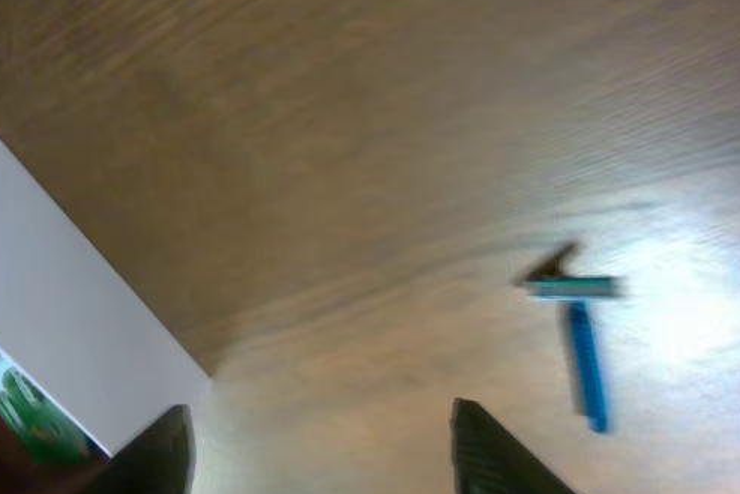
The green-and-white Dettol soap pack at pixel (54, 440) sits 11.3 inches from the gripper's fingertips.
